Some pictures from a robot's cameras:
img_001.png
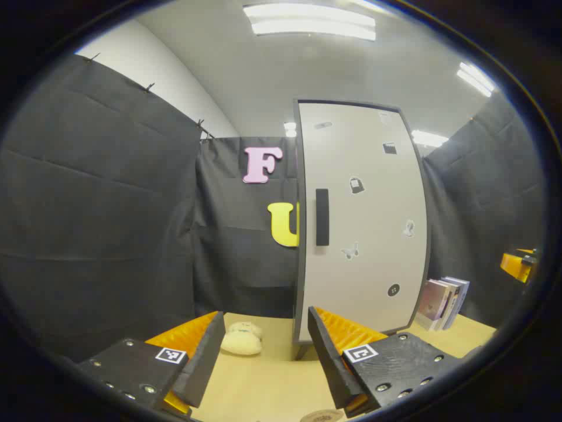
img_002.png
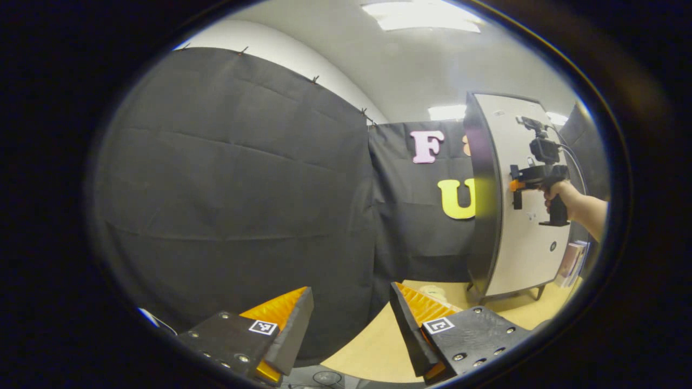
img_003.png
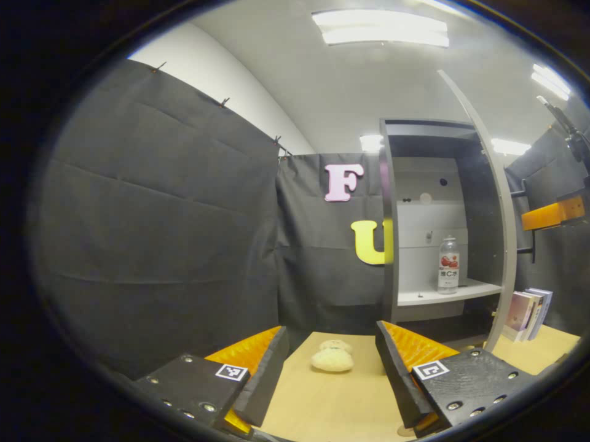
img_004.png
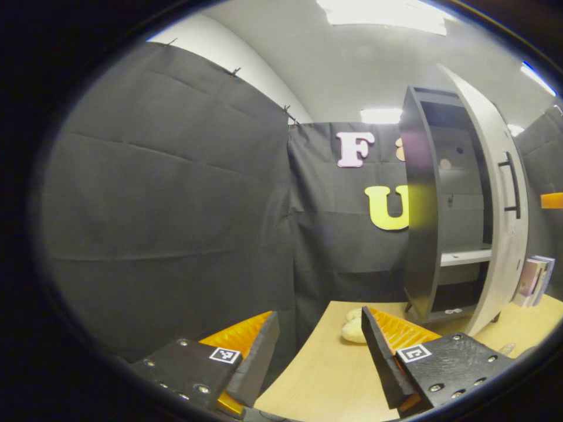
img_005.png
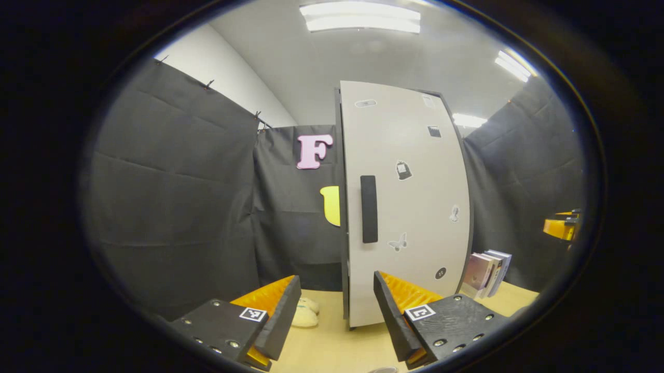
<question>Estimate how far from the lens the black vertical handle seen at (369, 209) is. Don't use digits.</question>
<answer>forty-one centimetres</answer>
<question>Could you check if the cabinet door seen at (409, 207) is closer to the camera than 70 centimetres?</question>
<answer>yes</answer>
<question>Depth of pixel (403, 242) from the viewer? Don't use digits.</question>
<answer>forty-one centimetres</answer>
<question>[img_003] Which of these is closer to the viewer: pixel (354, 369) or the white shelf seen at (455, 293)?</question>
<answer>the white shelf seen at (455, 293)</answer>
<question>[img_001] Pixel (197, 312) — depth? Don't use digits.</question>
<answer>one hundred six centimetres</answer>
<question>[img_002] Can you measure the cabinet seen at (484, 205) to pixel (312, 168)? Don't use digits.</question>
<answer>ninety-six centimetres</answer>
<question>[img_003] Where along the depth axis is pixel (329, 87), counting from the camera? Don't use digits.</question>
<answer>two hundred nineteen centimetres</answer>
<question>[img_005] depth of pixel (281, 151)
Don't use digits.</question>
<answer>one hundred thirty-one centimetres</answer>
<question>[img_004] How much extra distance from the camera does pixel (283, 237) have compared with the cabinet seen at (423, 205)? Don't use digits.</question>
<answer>sixty-eight centimetres</answer>
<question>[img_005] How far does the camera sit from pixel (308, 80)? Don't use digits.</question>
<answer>two hundred twelve centimetres</answer>
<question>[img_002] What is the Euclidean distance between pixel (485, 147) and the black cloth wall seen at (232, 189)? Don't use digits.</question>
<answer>one hundred six centimetres</answer>
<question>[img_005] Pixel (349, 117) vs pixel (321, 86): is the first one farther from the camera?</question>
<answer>no</answer>
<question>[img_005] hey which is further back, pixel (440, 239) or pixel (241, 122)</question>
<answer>pixel (241, 122)</answer>
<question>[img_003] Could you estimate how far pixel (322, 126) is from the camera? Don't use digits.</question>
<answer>three hundred twenty centimetres</answer>
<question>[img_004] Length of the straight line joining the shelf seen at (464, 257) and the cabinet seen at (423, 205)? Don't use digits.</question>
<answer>twenty-five centimetres</answer>
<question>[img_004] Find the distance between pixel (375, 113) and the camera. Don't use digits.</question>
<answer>two hundred fifty-nine centimetres</answer>
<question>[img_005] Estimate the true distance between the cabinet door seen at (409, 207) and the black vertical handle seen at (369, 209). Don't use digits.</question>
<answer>twelve centimetres</answer>
